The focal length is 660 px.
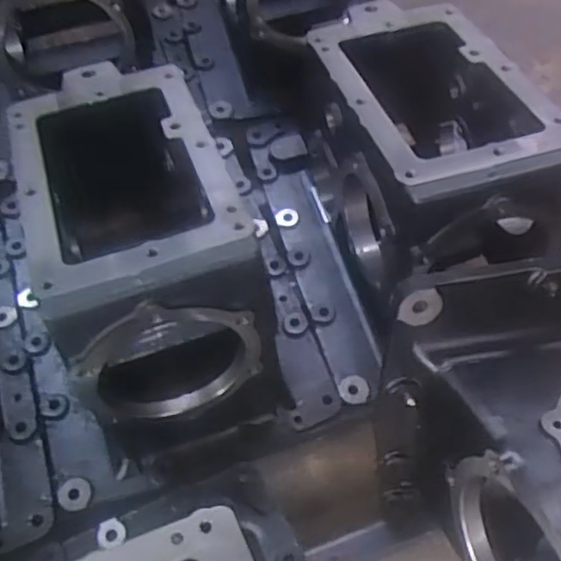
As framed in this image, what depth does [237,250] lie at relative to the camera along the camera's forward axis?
1.593 feet

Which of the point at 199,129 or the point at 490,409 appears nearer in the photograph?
the point at 490,409

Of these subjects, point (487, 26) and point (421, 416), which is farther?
point (487, 26)

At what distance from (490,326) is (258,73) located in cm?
50.6

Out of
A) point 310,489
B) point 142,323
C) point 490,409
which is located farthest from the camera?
point 310,489

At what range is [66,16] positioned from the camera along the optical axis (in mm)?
903

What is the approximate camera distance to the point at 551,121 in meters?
0.557

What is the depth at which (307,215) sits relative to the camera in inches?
30.18

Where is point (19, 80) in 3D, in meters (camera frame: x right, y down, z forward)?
(-0.291, -0.223, 0.739)

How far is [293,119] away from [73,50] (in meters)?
0.321

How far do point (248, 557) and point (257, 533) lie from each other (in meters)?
0.172

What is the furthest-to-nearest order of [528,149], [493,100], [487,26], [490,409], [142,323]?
[487,26] > [493,100] > [528,149] > [142,323] > [490,409]

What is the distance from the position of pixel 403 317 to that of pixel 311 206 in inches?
14.15

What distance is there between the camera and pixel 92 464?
62.7 centimetres

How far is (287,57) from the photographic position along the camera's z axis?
807 millimetres

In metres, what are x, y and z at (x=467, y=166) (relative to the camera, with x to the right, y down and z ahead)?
(0.151, -0.092, 0.526)

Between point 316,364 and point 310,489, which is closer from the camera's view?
point 316,364

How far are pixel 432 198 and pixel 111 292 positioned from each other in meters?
0.254

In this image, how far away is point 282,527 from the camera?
603 mm

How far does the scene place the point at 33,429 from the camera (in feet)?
2.073

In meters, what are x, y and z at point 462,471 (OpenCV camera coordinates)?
(0.126, 0.132, 0.450)

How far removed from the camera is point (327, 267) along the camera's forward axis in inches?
28.74

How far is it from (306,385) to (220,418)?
0.093m
